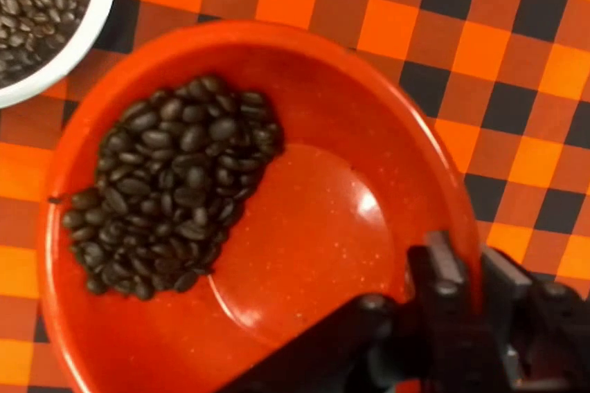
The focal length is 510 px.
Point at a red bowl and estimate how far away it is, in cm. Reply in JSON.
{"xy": [361, 189], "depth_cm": 21.2}
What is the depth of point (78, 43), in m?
0.30
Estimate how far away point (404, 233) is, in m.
0.20
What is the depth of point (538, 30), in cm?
41.8
